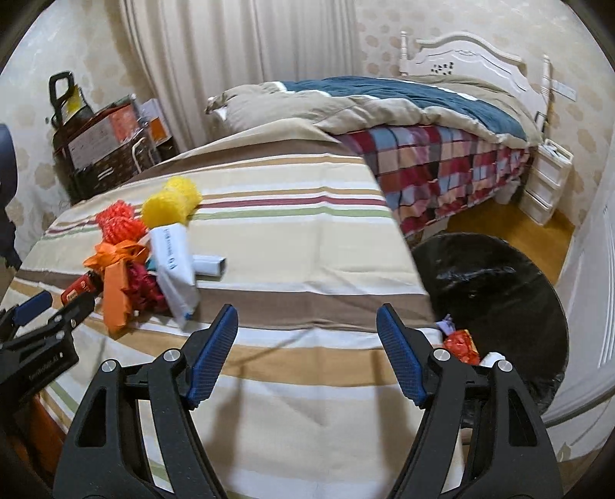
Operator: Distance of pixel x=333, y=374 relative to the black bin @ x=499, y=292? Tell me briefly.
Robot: Somewhere around 1.0 feet.
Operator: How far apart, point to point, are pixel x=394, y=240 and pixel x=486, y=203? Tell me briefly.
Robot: About 5.3 feet.
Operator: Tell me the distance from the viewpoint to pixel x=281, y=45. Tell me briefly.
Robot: Maybe 4.9 feet.
